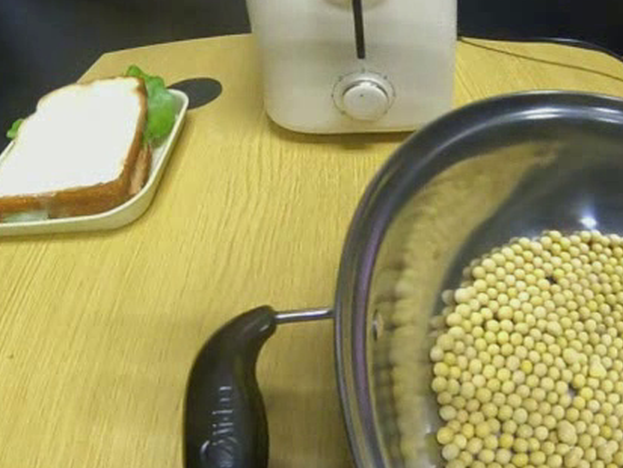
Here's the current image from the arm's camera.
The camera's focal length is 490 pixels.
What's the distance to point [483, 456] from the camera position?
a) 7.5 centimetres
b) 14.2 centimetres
b
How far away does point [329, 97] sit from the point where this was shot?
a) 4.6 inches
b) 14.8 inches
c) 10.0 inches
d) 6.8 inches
c
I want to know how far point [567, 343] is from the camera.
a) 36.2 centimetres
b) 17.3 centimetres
b
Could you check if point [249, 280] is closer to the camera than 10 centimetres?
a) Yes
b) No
b
